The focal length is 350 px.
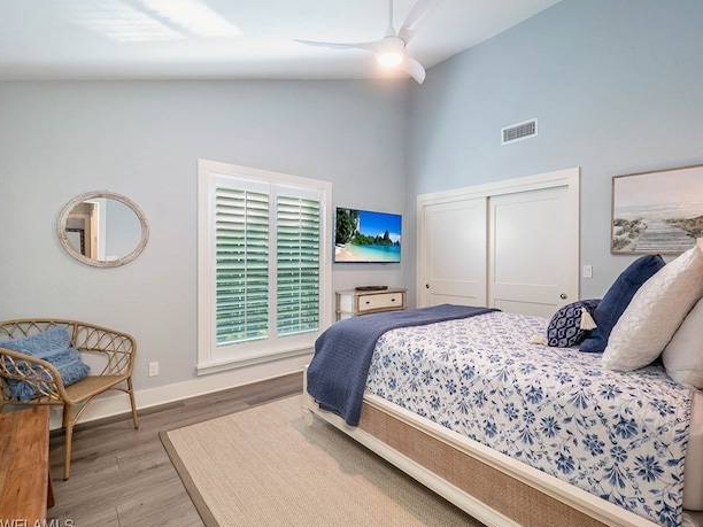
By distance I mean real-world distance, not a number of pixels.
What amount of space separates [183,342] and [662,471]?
3198 millimetres

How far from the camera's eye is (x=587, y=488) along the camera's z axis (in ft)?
4.00

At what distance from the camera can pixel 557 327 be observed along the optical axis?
1.82 meters

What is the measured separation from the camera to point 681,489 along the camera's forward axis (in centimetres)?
105

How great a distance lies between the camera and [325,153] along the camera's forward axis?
13.3ft

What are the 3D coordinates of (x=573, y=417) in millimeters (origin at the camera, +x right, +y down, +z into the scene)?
(802, 556, 1261)

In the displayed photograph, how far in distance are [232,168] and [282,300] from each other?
4.65ft

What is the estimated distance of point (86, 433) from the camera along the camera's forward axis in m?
2.49

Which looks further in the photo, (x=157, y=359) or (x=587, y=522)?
(x=157, y=359)

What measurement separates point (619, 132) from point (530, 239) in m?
1.17

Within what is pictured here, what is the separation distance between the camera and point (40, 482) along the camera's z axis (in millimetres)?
1301

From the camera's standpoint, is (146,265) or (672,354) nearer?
(672,354)

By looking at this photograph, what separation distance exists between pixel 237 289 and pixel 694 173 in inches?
152

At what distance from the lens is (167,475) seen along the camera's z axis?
2030mm

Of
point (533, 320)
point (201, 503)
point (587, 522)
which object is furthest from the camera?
point (533, 320)

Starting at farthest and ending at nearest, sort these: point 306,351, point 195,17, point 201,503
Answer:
point 306,351
point 195,17
point 201,503

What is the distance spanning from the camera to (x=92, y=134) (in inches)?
105

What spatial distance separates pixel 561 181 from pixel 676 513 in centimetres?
295

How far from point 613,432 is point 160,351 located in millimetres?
3114

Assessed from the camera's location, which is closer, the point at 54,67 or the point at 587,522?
the point at 587,522

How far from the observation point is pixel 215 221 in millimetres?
3307

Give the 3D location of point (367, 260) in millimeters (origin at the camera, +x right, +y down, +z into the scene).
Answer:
(194, -41, 4398)

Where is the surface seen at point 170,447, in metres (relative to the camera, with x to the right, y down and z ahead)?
(-1.19, 1.21, 2.31)
